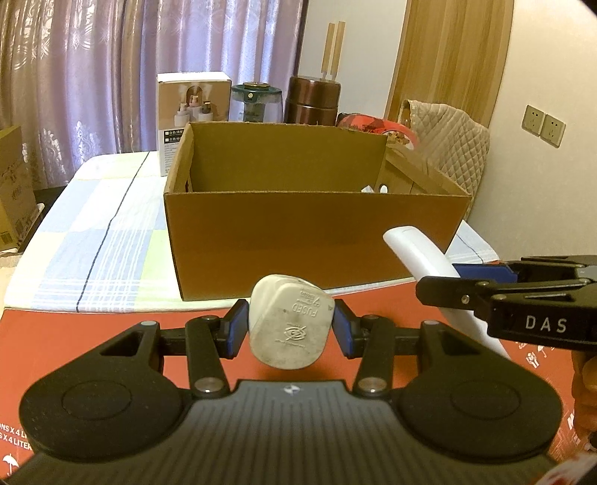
> Sweeping a ruler's edge top-to-bottom across the picture, which object does it meet first, the brown metal canister or the cream fused plug adapter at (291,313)?
The brown metal canister
> If you scatter-plot the objects' pixel coordinates on matplotlib's default y-up axes without inverting them, which of the cream fused plug adapter or the brown metal canister is plotted higher?
The cream fused plug adapter
> Assuming identical actual sizes, which would cover fewer pixels: the cream fused plug adapter or the brown metal canister?
The brown metal canister
